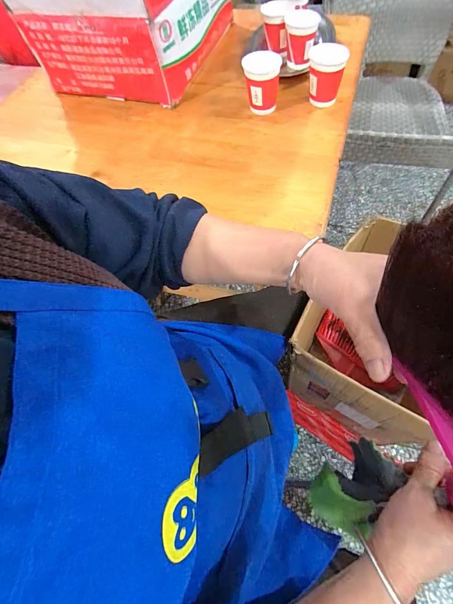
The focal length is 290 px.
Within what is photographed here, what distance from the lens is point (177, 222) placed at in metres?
0.307

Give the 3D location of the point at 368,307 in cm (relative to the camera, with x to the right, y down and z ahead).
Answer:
(10.2, 0.3, 19.8)

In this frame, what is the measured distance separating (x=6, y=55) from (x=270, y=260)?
1.627 metres

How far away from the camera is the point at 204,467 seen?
273 millimetres

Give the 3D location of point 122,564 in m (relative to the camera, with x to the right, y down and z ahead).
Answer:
(-0.052, 0.137, 0.170)

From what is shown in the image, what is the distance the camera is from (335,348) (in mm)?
920

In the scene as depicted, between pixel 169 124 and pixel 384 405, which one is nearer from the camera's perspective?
pixel 384 405

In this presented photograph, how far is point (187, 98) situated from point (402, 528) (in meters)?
0.769

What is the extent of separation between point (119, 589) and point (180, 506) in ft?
0.145

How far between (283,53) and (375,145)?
17.99 inches

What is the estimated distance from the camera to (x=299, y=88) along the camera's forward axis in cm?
57.4

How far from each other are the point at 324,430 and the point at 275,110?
87.7cm

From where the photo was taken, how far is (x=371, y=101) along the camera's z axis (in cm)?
92.8

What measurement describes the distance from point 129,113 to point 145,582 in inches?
28.72

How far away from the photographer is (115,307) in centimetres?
21.9

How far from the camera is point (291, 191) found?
0.472 meters

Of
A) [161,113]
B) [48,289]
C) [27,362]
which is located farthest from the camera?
[161,113]

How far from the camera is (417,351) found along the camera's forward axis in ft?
0.611

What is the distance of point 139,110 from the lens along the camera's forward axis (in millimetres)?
627

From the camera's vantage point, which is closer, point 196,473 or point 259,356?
point 196,473

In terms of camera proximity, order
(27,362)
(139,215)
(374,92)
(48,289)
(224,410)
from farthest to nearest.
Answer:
(374,92) → (224,410) → (139,215) → (48,289) → (27,362)

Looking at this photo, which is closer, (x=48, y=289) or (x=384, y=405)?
(x=48, y=289)

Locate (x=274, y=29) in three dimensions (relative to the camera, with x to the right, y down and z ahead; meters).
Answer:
(0.107, -0.583, 0.589)
